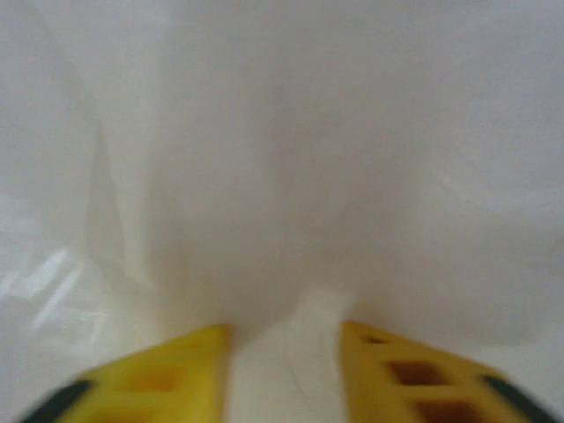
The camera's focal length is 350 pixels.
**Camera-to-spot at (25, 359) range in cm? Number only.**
8.3

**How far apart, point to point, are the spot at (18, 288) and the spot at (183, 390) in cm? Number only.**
4.9

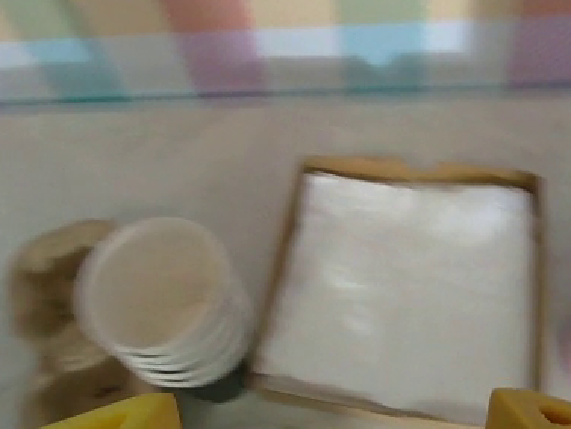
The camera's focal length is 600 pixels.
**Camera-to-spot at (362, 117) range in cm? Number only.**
62.8

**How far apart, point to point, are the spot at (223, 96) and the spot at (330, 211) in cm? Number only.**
24.5

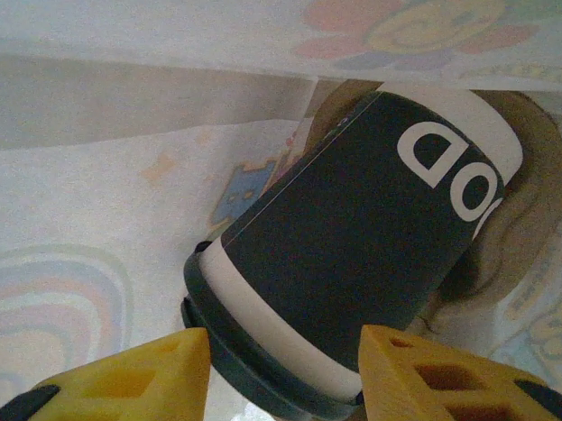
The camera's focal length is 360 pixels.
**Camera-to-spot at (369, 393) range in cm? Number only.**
8.4

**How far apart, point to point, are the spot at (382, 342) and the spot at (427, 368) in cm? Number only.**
1.1

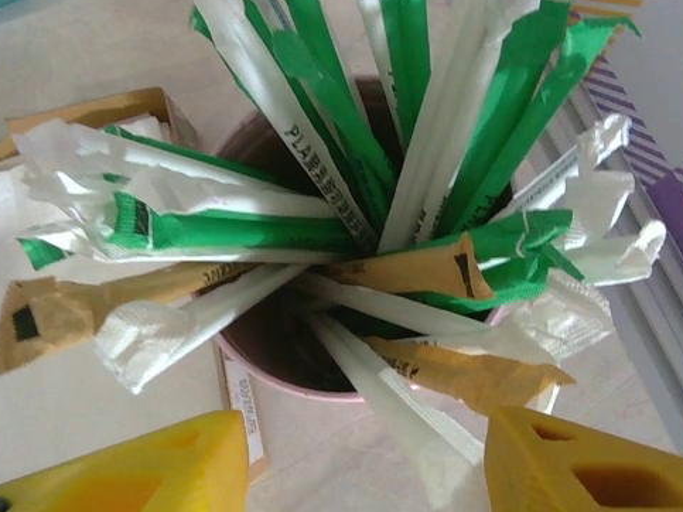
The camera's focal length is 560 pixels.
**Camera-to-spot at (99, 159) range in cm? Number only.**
12.1

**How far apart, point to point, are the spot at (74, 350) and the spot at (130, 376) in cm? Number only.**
20.8

